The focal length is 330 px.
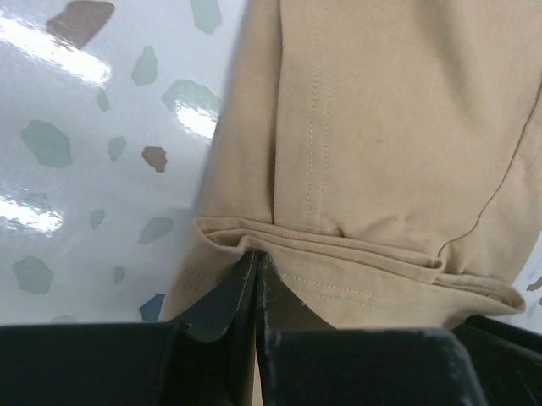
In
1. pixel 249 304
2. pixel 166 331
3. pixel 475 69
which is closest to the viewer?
pixel 166 331

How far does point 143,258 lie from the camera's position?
0.448 feet

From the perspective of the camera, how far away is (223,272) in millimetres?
142

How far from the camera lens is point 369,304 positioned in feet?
0.579

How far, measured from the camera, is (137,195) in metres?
0.130

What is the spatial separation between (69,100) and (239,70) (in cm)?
6.3

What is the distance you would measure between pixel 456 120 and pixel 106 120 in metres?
0.169

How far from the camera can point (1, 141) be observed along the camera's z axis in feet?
0.361

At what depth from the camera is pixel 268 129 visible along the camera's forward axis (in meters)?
0.141

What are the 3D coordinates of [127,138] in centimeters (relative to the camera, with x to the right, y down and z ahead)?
(-5.6, -2.6, 12.4)

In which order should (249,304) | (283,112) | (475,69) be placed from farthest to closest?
(475,69) > (283,112) > (249,304)

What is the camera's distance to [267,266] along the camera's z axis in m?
0.123

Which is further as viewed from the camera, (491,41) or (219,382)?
(491,41)

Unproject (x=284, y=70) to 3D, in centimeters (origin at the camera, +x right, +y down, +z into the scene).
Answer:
(0.4, -5.6, 13.6)

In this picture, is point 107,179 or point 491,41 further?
point 491,41

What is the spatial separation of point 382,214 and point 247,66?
0.313 feet

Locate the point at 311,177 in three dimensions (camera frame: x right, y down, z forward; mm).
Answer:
(16, -13, 149)

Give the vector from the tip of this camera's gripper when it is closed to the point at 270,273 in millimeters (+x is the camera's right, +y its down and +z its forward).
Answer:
(6, -1, -33)

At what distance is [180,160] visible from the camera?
5.25 inches

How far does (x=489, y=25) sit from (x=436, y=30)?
39mm

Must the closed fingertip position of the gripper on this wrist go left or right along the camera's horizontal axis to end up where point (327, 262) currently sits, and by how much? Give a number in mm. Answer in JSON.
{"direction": "right", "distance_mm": 33}

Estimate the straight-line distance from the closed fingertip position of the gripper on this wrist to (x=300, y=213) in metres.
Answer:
0.028

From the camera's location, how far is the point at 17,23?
105 mm

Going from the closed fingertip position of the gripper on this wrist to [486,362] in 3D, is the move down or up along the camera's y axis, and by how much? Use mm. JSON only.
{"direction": "down", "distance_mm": 64}

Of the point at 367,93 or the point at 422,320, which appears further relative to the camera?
the point at 422,320

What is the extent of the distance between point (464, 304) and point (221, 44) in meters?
0.200

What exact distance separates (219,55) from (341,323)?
0.142 m
